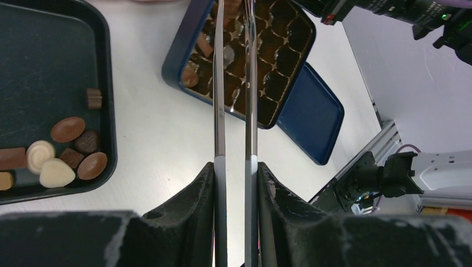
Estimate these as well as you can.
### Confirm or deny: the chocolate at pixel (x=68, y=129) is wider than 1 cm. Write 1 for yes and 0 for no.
1

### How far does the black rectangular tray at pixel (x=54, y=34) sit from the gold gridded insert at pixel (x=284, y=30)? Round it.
about 31 cm

